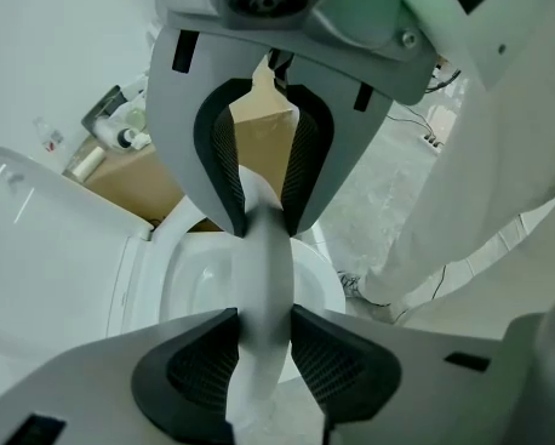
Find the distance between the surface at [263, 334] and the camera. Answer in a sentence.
The surface at [263, 334] has a depth from the camera of 7.0 cm.
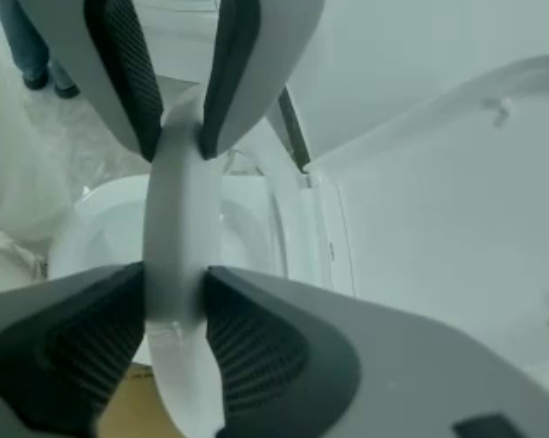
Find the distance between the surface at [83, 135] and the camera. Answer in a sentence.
The surface at [83, 135] has a depth from the camera of 79.0 cm.
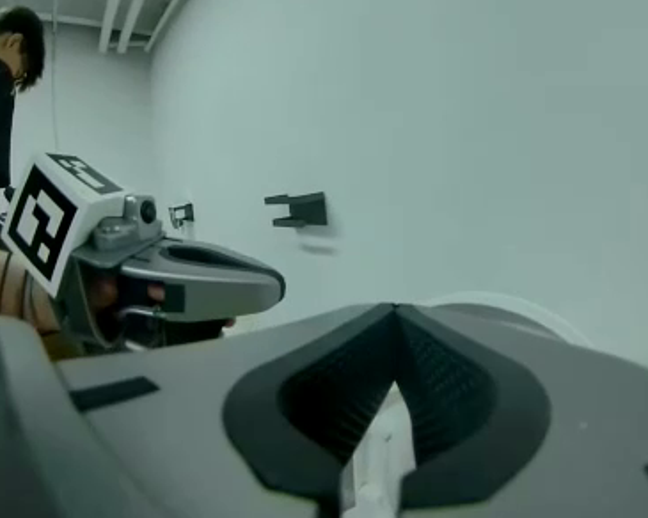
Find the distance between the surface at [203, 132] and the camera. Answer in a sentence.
The surface at [203, 132] has a depth from the camera of 129.1 cm.
